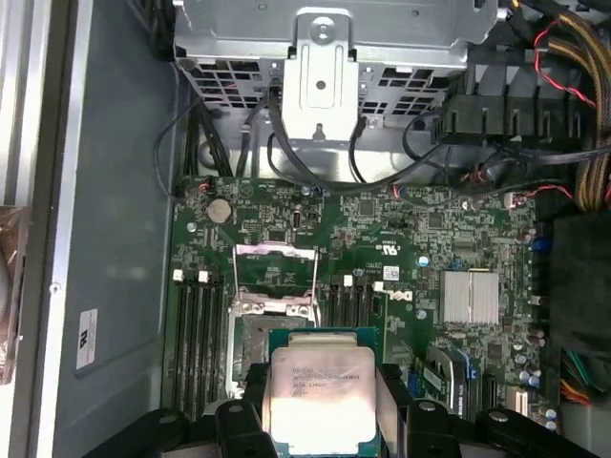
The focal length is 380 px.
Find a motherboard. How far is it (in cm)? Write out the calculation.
Location: (270, 255)
Edge pixels: (168, 296), (535, 308)
Size in the image = √((535 - 168)² + (308 - 296)²) = 367 px
Physical size ≈ 30.5 cm
Depth = focal length · physical size / size in the image = 380 · 30.5 / 367 = 31.6 cm
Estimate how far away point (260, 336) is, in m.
0.309
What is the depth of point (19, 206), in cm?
34.0
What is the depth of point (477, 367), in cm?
30.8
